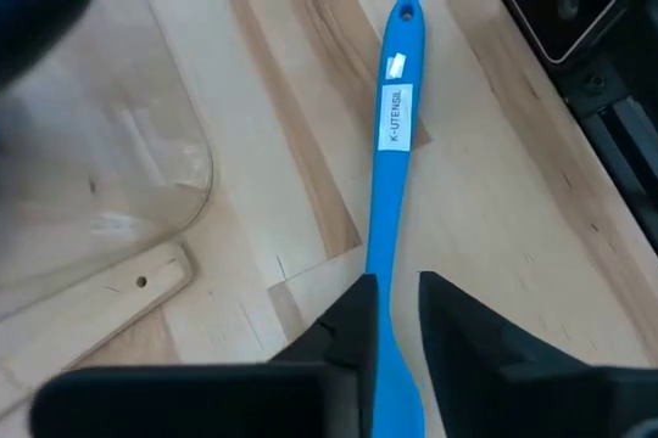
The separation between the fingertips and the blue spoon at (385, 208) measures 4.5 cm.
